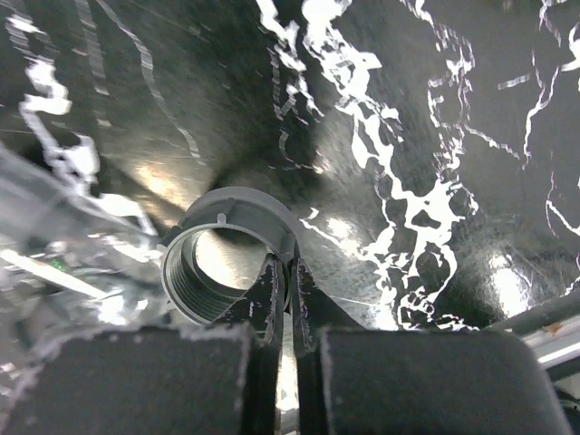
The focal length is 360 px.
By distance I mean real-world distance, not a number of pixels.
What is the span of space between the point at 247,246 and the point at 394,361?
164 millimetres

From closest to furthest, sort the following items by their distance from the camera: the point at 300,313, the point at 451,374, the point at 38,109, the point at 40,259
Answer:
the point at 451,374 < the point at 300,313 < the point at 40,259 < the point at 38,109

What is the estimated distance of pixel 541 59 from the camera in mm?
168

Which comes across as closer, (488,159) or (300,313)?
(300,313)

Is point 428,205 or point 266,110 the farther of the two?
point 428,205

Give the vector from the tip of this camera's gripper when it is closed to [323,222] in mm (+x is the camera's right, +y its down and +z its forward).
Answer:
(18, -19, 42)

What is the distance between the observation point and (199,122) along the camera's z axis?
17.0 cm

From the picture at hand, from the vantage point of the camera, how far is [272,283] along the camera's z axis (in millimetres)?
113

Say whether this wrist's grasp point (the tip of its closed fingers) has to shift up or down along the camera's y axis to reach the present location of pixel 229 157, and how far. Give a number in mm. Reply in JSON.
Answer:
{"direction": "up", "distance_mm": 51}

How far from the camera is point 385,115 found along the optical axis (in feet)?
0.568

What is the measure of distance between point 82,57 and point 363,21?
0.417ft

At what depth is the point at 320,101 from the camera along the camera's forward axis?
169 mm

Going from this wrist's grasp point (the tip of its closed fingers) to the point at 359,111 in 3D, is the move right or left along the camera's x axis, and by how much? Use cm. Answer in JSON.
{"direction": "right", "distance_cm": 3.4}

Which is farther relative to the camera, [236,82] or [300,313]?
[236,82]

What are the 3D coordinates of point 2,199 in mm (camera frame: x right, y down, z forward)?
(-113, -8, 136)

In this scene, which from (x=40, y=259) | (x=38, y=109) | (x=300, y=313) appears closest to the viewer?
(x=300, y=313)

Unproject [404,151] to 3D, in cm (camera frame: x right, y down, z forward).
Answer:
(5.6, -3.5, 18.0)

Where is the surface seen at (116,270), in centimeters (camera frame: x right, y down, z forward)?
(-9.7, 2.7, 19.3)

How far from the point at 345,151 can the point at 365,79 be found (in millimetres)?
35

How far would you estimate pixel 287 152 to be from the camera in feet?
0.582

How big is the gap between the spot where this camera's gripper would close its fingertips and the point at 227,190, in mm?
43

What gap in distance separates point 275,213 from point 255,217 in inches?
0.47

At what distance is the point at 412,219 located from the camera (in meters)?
0.194

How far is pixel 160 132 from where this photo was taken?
171mm

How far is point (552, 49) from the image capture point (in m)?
0.166

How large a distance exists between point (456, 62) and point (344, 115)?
0.189ft

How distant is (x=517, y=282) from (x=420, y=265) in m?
0.063
